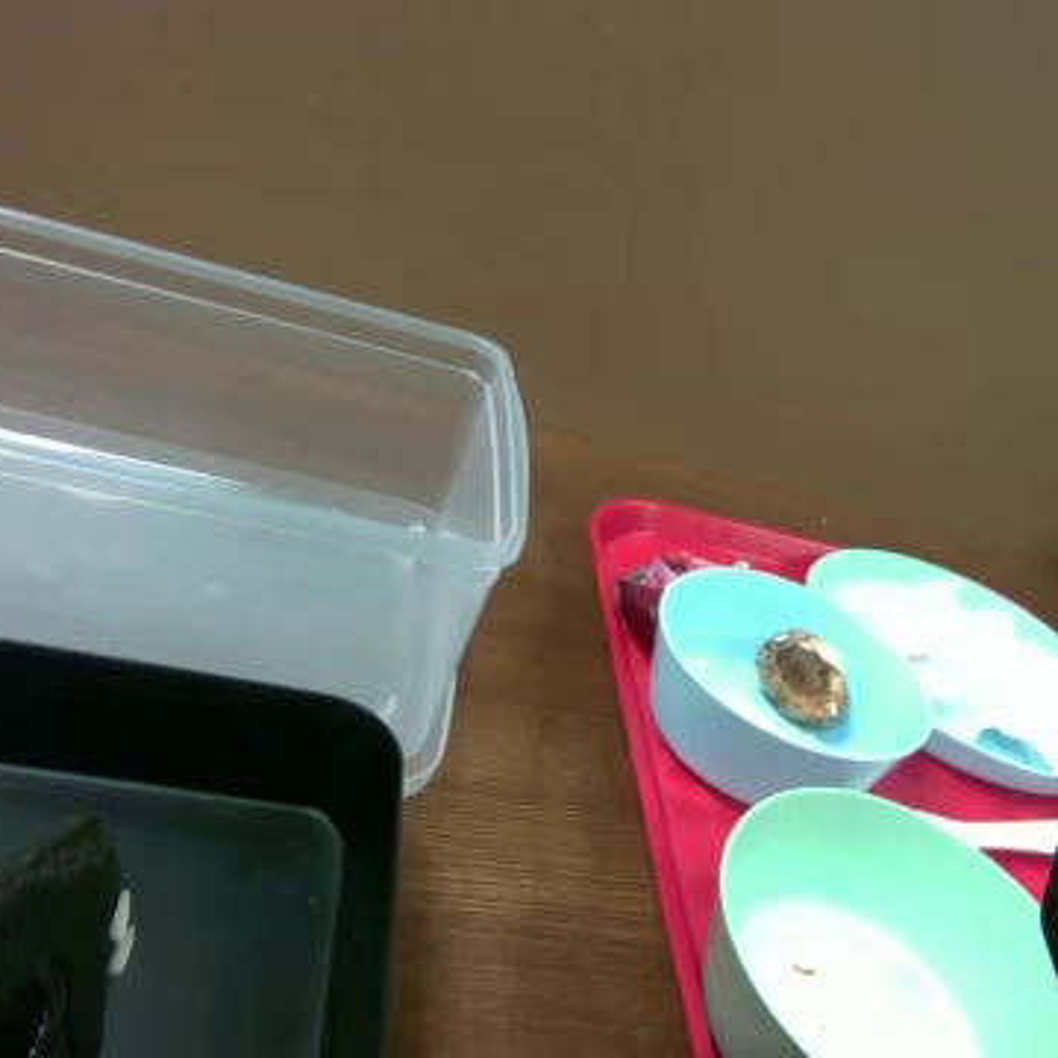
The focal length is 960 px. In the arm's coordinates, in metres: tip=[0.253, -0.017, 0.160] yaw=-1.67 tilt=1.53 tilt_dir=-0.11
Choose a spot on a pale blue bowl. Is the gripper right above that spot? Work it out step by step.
Pale blue bowl: pixel (730, 606)
Where the gripper would land: below the picture
Gap right in the picture ≈ 0.108 m
Gap up in the picture ≈ 0.294 m
Picture right, in the arm's axes = (cos(yaw), sin(yaw)) = (cos(-1.67), sin(-1.67)) = (-0.099, -0.995)
Picture up, in the arm's axes = (-sin(yaw), cos(yaw)) = (0.995, -0.099)
Move = gap right * picture right + gap up * picture up = 0.108 * (-0.099, -0.995) + 0.294 * (0.995, -0.099) = (0.282, -0.137) m
Target = tip + move = (0.253, -0.017) + (0.282, -0.137) = (0.535, -0.154) m
Length of the move = sqrt(0.282^2 + (-0.137)^2) = 0.314 m
Lined up (within 0.02 m)? 0.314 >= 0.02, so no
